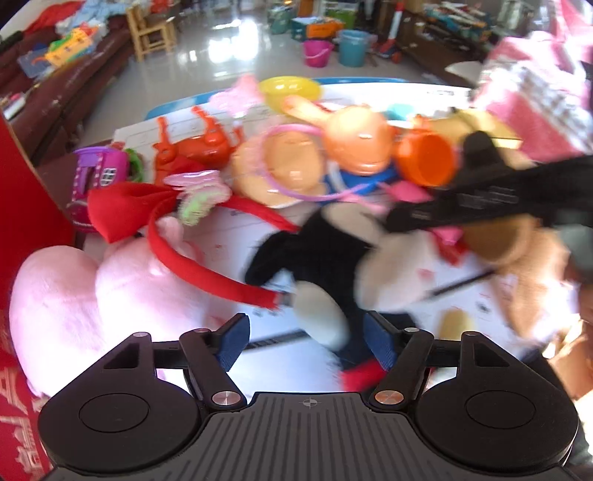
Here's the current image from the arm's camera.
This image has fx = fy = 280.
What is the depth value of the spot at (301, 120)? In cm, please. 30.6 centimetres from the camera.
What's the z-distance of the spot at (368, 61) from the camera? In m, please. That's 1.655 metres.
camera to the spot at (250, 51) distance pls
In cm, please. Maybe 171.1 centimetres.
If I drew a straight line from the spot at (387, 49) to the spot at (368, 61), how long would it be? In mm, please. Approximately 233 millimetres.
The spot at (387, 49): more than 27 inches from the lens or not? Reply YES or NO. YES.
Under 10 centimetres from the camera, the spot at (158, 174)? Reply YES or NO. NO.
